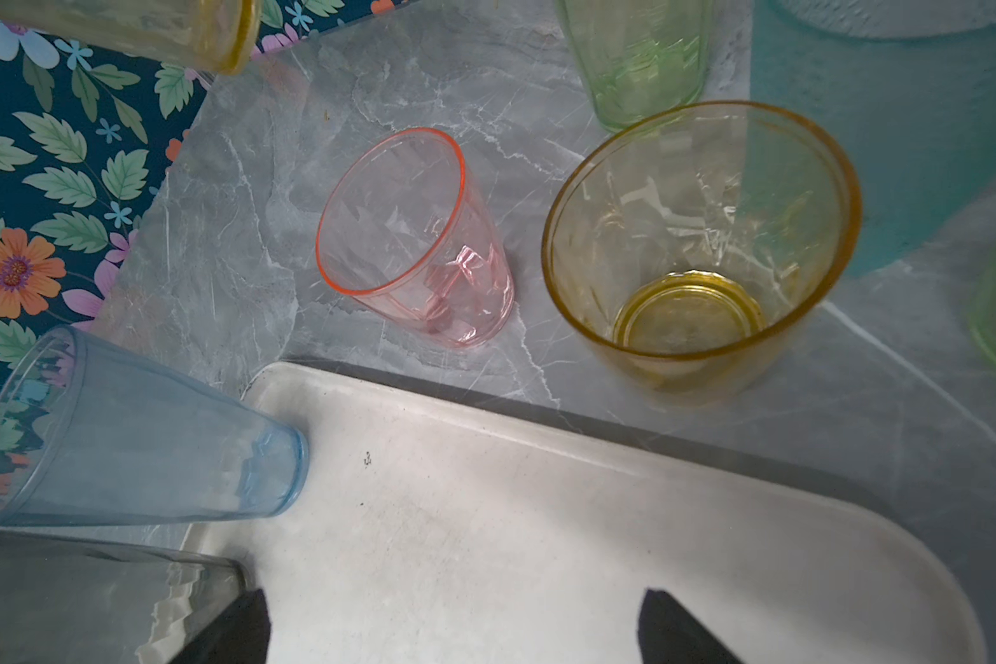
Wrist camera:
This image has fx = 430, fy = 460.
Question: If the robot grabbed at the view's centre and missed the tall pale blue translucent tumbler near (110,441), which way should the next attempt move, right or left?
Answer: Left.

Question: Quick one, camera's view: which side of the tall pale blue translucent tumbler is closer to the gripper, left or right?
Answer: Right.

